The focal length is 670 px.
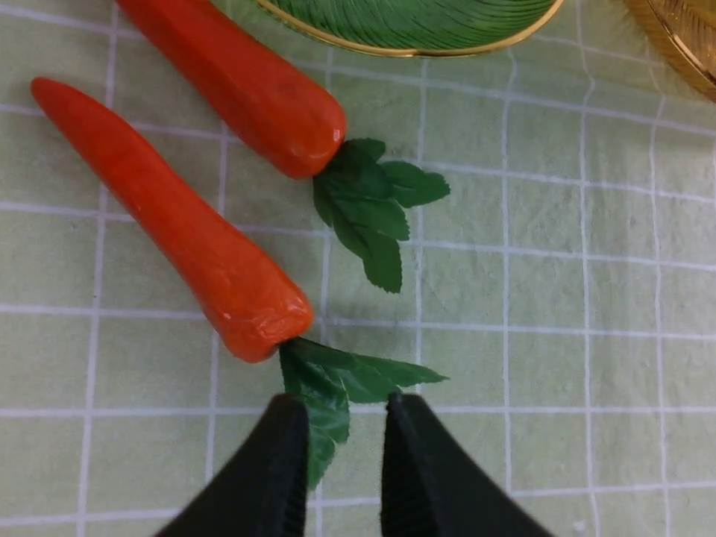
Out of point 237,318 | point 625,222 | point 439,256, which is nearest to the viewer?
point 237,318

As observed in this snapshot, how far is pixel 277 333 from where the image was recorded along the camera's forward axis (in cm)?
25.7

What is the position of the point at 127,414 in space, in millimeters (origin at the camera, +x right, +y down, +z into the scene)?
(-92, 58, 265)

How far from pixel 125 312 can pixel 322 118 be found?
11.2cm

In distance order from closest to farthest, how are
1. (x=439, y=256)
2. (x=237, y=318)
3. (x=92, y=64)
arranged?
(x=237, y=318)
(x=92, y=64)
(x=439, y=256)

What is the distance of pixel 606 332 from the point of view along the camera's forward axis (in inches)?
14.03

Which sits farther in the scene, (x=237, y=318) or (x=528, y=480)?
(x=528, y=480)

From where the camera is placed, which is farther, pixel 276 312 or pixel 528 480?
pixel 528 480

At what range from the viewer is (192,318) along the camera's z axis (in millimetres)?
279

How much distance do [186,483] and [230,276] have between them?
0.290 ft

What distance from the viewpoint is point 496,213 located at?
13.40 inches

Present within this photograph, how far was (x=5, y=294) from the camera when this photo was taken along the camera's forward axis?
25.4 cm

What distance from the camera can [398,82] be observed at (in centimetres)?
32.8

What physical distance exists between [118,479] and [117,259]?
0.087 meters

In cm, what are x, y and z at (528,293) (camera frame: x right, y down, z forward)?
(8.6, 1.3, 34.2)

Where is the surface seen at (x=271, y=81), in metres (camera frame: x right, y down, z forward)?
(-0.035, -0.075, 0.271)

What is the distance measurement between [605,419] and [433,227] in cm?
13.4

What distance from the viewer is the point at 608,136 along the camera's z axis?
14.68 inches

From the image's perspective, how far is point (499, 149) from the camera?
1.134ft

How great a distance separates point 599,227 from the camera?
0.363 metres

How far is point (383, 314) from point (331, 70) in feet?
0.382

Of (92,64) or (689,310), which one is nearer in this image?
(92,64)

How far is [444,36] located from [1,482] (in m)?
0.257
